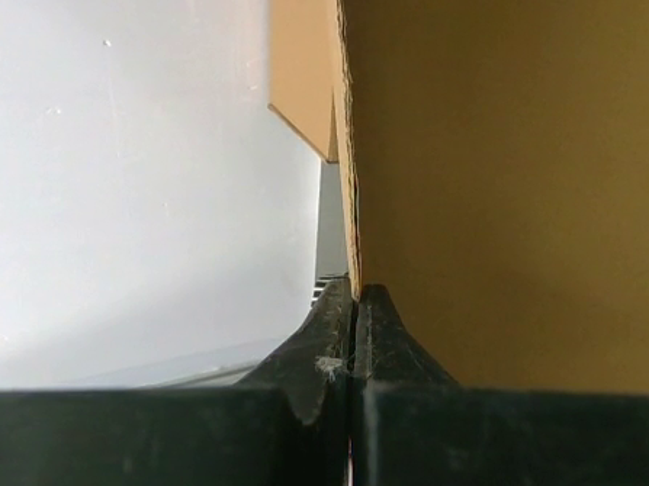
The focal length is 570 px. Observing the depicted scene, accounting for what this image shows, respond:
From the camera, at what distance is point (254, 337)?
34.06 inches

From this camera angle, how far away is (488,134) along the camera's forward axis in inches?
8.34

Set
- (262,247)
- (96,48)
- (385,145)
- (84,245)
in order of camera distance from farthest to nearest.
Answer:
(262,247) → (84,245) → (96,48) → (385,145)

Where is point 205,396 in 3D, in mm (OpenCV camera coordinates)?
(-7, 9, 36)

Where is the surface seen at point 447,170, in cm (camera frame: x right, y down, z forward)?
(4.5, -2.7, 20.7)

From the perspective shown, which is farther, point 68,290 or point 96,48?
point 68,290

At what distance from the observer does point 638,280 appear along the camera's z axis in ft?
0.77

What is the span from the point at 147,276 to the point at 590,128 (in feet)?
2.06

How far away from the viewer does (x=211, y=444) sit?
0.111ft

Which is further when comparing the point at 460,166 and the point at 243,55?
the point at 243,55

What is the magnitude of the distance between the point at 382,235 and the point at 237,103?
0.52 m

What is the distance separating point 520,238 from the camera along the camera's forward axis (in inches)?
8.54

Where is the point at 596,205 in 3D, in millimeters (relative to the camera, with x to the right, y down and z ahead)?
(112, -16, 228)

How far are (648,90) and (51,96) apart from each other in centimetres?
56.5

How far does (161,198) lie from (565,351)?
567 mm

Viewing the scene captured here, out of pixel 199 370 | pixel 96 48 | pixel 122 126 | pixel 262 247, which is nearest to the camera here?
pixel 96 48

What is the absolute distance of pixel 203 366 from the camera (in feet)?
2.81

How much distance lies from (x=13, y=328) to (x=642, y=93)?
28.61 inches

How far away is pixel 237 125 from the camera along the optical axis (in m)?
0.69

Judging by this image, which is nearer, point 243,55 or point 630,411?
point 630,411

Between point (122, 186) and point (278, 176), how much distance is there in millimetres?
189

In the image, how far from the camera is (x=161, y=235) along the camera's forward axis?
2.378 ft

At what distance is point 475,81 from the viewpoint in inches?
8.24
